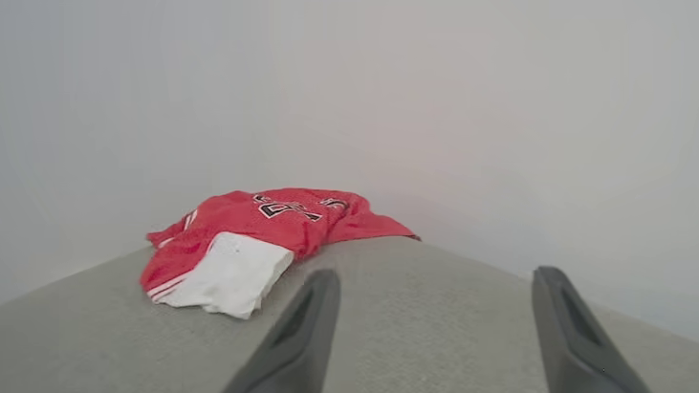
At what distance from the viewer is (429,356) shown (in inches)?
13.62

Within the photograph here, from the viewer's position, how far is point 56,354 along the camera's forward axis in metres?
0.39

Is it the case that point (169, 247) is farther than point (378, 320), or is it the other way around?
point (169, 247)

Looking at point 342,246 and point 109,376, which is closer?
point 109,376

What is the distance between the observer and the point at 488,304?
398mm

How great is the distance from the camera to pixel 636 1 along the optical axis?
422 millimetres

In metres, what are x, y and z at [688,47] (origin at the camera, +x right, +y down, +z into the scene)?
(0.323, -0.144, 0.405)

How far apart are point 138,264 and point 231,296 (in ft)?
0.49

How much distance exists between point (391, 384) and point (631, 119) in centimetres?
36.3

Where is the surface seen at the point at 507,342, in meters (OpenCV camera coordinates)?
(0.121, 0.114, 0.351)

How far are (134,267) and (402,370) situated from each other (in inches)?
12.28

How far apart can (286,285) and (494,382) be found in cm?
21.0

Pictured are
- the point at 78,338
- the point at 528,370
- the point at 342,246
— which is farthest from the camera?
the point at 342,246

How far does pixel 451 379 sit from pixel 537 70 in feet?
1.13

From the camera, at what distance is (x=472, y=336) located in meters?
0.36

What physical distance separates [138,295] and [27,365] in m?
0.10

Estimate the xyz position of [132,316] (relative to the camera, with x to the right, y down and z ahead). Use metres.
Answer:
(-0.182, 0.102, 0.430)

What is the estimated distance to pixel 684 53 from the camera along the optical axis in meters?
0.41

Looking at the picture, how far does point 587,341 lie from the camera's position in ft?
0.24

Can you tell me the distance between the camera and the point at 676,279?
47.2 centimetres

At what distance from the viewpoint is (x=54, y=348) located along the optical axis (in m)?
0.40

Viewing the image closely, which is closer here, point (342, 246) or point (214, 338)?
point (214, 338)

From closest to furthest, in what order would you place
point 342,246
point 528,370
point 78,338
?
1. point 528,370
2. point 78,338
3. point 342,246
